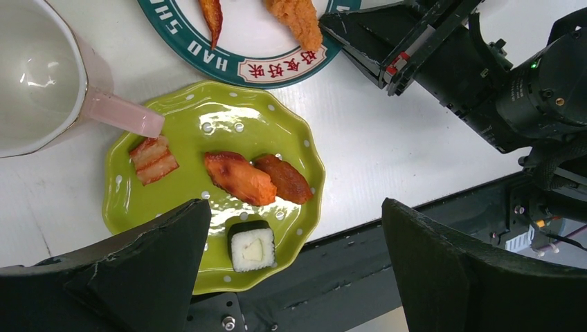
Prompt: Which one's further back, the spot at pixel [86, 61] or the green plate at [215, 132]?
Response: green plate at [215, 132]

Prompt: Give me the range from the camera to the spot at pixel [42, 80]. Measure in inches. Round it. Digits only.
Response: 9

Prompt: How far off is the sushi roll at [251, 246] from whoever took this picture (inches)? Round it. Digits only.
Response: 11

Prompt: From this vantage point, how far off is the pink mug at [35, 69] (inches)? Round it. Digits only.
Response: 8

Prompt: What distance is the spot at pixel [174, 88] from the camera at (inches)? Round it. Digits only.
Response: 10

